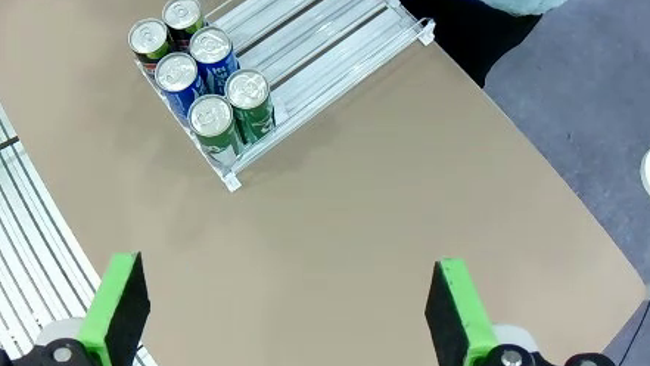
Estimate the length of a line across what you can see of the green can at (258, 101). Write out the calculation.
Real span ~ 4.4 cm
Edges: (235, 111), (271, 97)
Span in pixels = sqrt((271 - 235)**2 + (111 - 97)**2) = 39 px
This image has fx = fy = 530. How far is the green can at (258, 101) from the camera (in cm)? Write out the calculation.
Depth = focal length * real span / span in pixels = 530 * 4.4 / 39 = 59.8 cm
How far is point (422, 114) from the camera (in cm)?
73.8
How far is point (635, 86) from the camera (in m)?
1.691
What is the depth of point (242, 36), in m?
0.792
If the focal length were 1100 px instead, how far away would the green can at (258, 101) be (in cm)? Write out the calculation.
Depth = focal length * real span / span in pixels = 1100 * 4.4 / 39 = 124.1 cm
